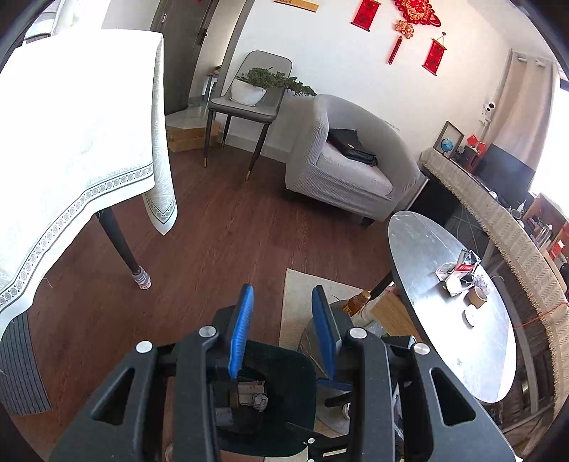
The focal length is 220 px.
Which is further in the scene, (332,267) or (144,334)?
(332,267)

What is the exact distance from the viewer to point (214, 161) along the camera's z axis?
54.75 inches

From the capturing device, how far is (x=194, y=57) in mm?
1720

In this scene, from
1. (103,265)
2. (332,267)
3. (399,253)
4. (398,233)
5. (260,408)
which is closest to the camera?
(399,253)

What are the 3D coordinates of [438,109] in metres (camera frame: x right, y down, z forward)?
(1.273, -1.030, 1.219)

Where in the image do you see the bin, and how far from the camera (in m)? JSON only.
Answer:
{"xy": [294, 391], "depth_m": 0.403}

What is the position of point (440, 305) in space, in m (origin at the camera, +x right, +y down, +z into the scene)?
(0.235, 0.104, 0.250)

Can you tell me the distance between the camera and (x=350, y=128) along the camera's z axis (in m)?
1.370

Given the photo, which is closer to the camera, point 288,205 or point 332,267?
point 332,267

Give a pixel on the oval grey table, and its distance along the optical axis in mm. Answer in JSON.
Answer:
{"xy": [426, 256], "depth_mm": 338}

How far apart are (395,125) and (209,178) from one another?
143.7 cm

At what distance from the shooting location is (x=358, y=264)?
3.578 ft

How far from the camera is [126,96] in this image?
0.206 meters

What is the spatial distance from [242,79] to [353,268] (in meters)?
1.244

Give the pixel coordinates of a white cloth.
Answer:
(71,141)

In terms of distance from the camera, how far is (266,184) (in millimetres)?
1370

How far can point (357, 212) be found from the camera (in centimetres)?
124.4

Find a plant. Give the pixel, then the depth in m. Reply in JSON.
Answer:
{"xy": [248, 103], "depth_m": 1.159}

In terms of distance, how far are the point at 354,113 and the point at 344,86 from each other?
22.6 centimetres

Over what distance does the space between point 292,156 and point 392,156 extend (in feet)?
2.058

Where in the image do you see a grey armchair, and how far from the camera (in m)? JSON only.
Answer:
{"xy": [349, 170], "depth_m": 1.077}

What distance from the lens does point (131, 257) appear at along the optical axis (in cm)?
51.7
